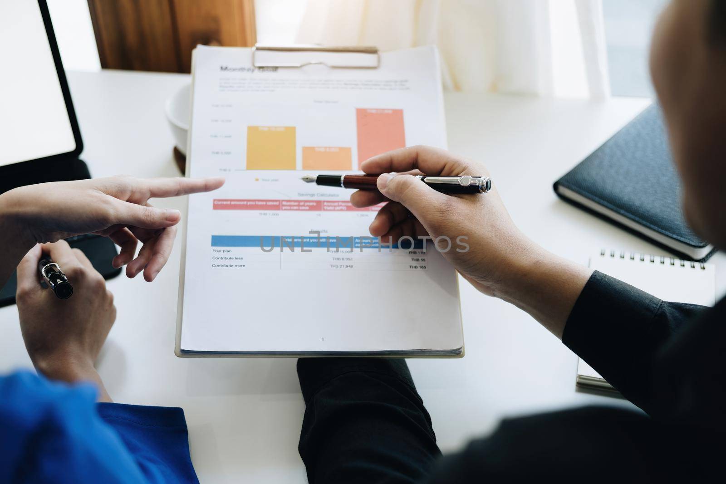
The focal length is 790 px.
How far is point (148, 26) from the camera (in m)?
0.82
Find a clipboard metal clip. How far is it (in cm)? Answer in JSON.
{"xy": [316, 56], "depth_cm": 71.9}
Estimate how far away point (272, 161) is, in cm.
66.9
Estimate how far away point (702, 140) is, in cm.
42.0
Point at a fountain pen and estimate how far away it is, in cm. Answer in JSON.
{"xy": [428, 180], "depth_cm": 61.6}
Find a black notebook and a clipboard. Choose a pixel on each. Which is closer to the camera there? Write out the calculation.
Black notebook: pixel (637, 186), depth ≈ 73.3 cm
Clipboard: pixel (311, 273), depth ≈ 62.8 cm
Compare the depths: 62.8 < 73.3
Closer: clipboard
